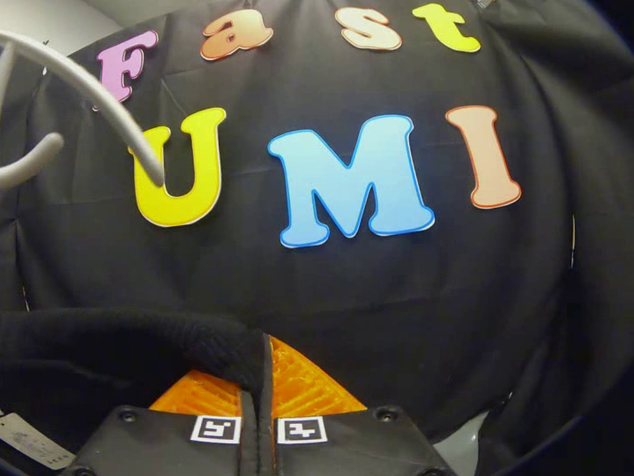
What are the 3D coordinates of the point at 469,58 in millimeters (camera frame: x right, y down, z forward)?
(483, -553, 579)

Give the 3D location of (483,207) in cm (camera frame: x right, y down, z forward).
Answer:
(40.8, -7.3, 60.0)

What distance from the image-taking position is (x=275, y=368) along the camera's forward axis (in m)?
0.107

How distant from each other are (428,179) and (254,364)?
60.3cm

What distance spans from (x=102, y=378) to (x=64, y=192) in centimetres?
81.1

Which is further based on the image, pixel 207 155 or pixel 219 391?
pixel 207 155

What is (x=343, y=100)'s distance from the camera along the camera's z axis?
23.09 inches

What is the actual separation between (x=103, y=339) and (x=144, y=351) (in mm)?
25

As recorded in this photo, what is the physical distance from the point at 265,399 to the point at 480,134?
750mm

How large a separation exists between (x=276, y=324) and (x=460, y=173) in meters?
0.580

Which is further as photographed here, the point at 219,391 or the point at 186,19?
the point at 186,19

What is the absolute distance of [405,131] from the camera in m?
0.590

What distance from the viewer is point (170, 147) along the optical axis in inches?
23.35

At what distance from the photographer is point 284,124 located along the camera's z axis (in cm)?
59.1

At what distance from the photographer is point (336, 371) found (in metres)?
0.633

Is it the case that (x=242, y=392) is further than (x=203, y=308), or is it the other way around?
(x=203, y=308)

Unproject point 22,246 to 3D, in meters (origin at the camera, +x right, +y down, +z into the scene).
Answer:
(-0.980, 0.064, 0.570)

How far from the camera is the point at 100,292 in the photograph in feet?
1.948

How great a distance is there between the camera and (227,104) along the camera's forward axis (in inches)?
23.17

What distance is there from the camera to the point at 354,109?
0.588 meters

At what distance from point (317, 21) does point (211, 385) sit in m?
0.896
